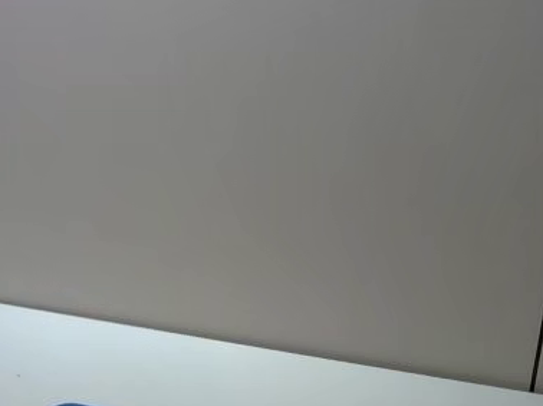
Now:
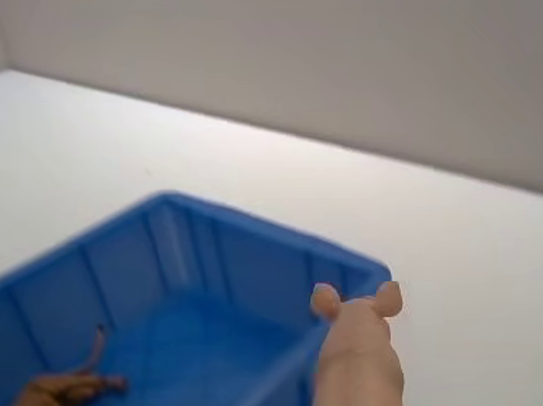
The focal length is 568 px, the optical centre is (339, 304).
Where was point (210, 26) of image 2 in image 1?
[79, 240]
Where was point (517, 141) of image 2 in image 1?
[358, 327]
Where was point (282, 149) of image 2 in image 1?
[153, 345]
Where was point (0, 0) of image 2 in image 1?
out of view
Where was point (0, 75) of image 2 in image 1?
out of view
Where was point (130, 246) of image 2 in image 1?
out of view
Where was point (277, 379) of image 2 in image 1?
out of view
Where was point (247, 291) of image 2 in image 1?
out of view
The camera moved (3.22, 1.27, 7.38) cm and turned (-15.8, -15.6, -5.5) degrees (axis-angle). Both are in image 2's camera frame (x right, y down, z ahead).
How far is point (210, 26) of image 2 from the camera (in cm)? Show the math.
Same point in image 1: (79, 240)
Lens distortion: small
Without the rotation = (79, 240) rotated by (15.8, 15.6, 5.5) degrees = (252, 66)
Disparity in x = 252 - 210 = 42 px
Pixels from centre = 252 - 339 = -87 px
Depth = (focal length * move right - pixels from centre * move ahead) / disparity = (568 * 3.22 - (-87) * 7.38) / 42 = (1828.96 - (-642.06)) / 42 = 2471.02 / 42 = 58.8 cm
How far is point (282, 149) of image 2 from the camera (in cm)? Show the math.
Same point in image 1: (153, 345)
Lens distortion: small
Without the rotation = (153, 345) rotated by (15.8, 15.6, 5.5) degrees = (317, 177)
Disparity in x = 317 - 282 = 35 px
Pixels from centre = 317 - 339 = -22 px
Depth = (focal length * move right - pixels from centre * move ahead) / disparity = (568 * 3.22 - (-22) * 7.38) / 35 = (1828.96 - (-162.36)) / 35 = 1991.32 / 35 = 56.9 cm
